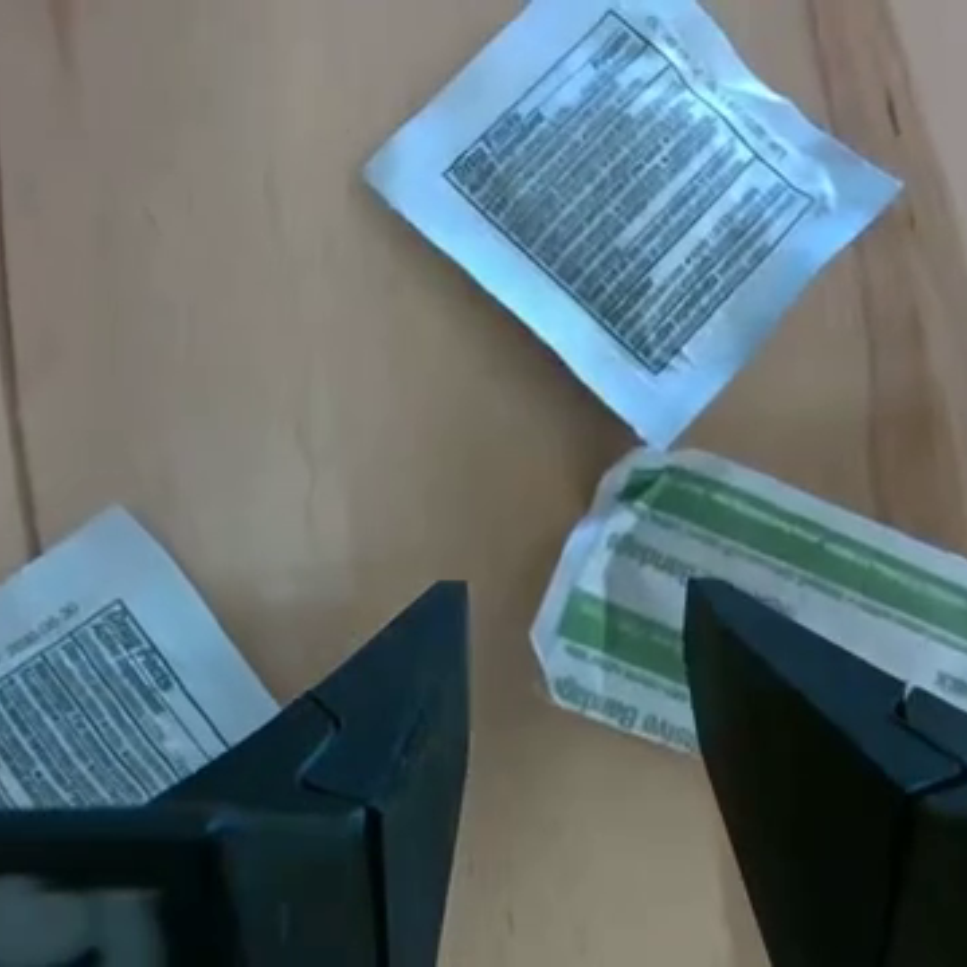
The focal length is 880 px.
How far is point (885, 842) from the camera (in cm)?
6.3
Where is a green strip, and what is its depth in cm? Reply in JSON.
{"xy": [675, 492], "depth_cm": 12.4}
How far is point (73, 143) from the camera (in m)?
0.121
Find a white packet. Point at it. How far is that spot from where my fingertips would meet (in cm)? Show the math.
Where the fingertips would meet: at (600, 625), depth ≈ 10.9 cm
White packet: at (635, 192), depth ≈ 12.4 cm
Forward = object depth − fingertip depth = 12.4 − 10.9 = 1.5 cm
Right of the fingertips ≈ 0.7 cm
Down from the fingertips ≈ -5.9 cm
Straight-line distance = √(forward² + right² + down²) = √(1.5² + 0.7² + (-5.9)²) = 6.1 cm
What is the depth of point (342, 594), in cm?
12.1
